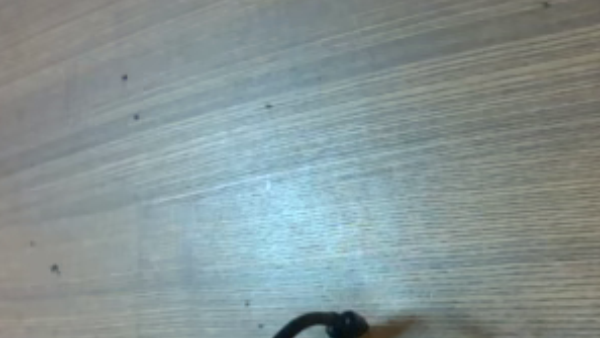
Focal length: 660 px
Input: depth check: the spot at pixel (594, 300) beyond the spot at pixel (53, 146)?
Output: no
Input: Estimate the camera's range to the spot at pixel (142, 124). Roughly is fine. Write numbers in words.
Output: forty-three centimetres
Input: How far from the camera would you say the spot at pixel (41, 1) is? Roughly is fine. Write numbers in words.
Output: fifty-one centimetres
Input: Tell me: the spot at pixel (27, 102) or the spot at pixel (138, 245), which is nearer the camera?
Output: the spot at pixel (138, 245)
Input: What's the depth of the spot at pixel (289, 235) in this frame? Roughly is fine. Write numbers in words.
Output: thirty-five centimetres
